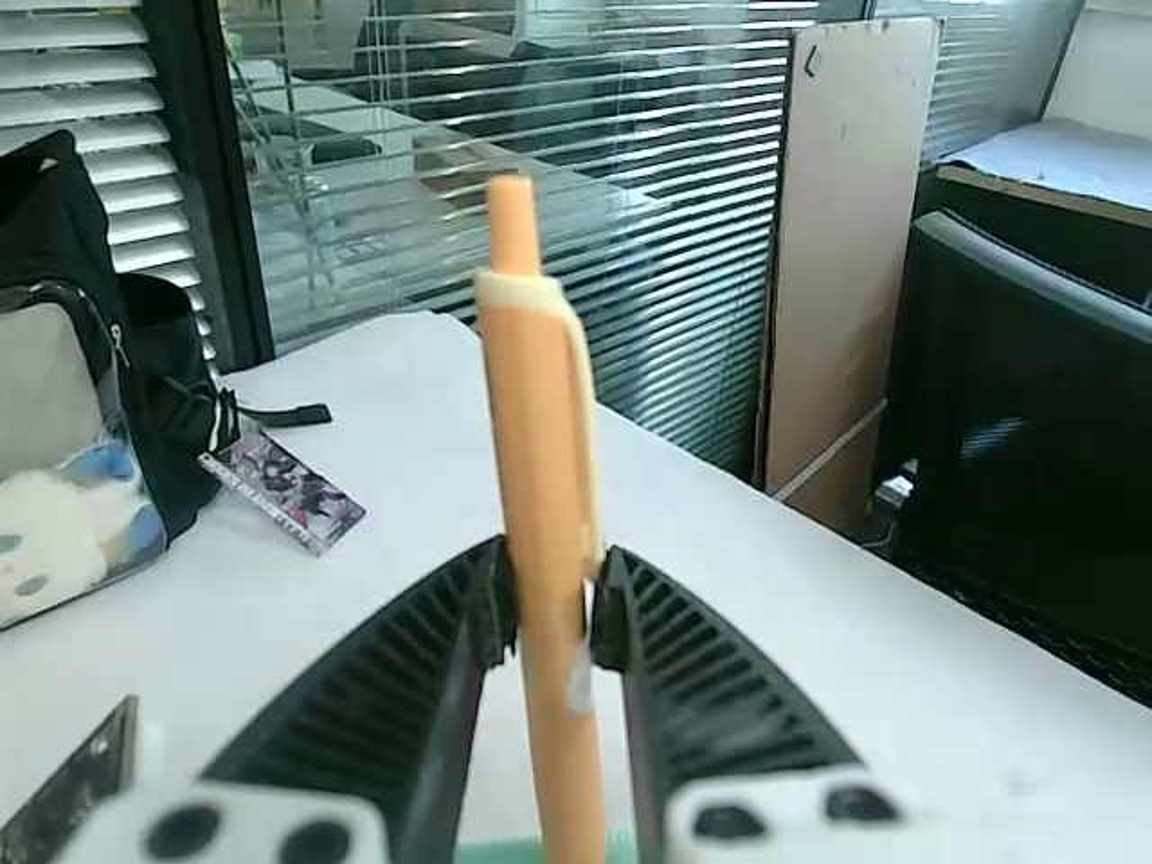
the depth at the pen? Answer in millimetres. Around 128 mm.
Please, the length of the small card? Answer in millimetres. I'd say 93 mm.
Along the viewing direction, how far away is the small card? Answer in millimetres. Estimated at 530 mm.
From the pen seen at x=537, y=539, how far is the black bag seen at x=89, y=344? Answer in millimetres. They're about 393 mm apart.
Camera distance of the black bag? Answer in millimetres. Roughly 423 mm from the viewpoint.
